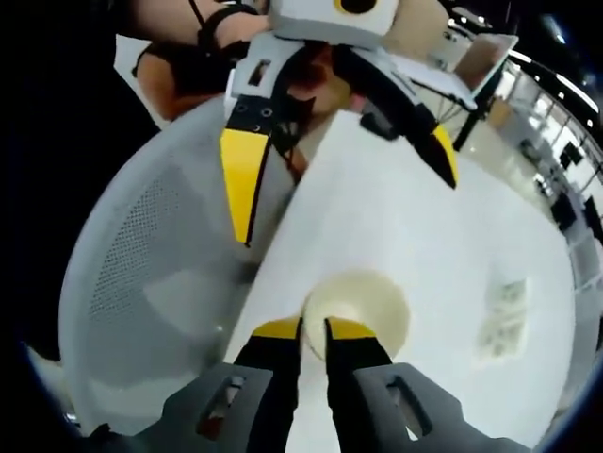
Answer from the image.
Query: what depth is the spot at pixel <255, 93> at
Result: 82 mm.
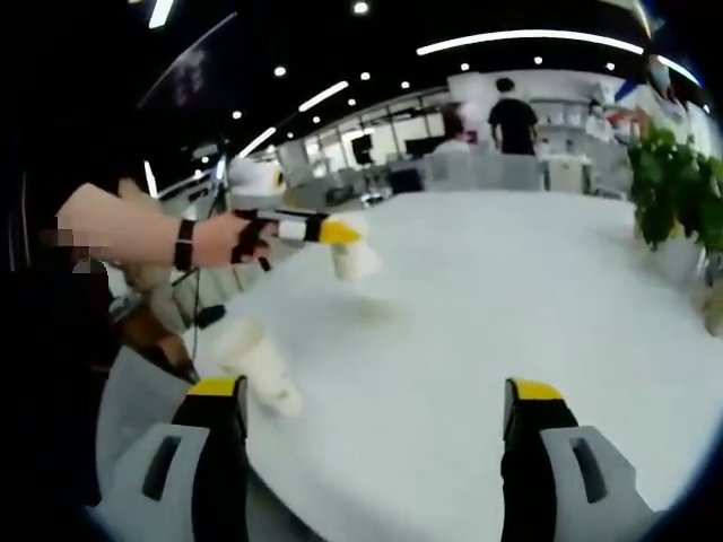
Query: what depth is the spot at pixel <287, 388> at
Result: 253 mm.
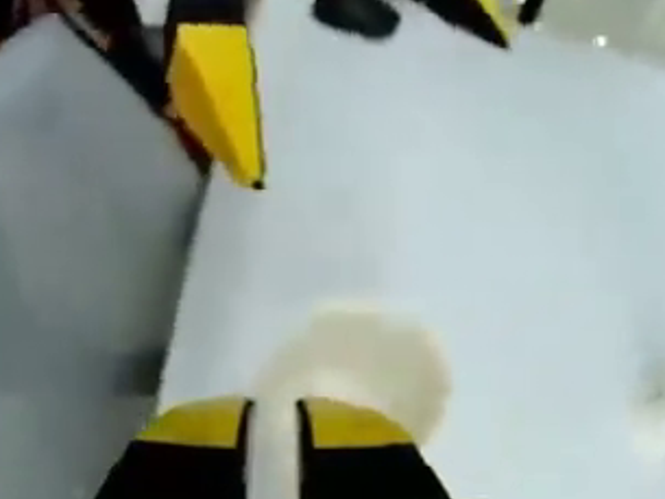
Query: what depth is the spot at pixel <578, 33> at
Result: 2185 mm.
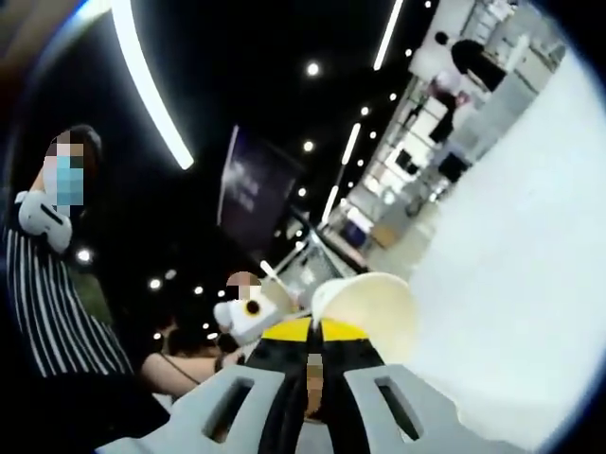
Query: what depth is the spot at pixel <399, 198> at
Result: 5597 mm.
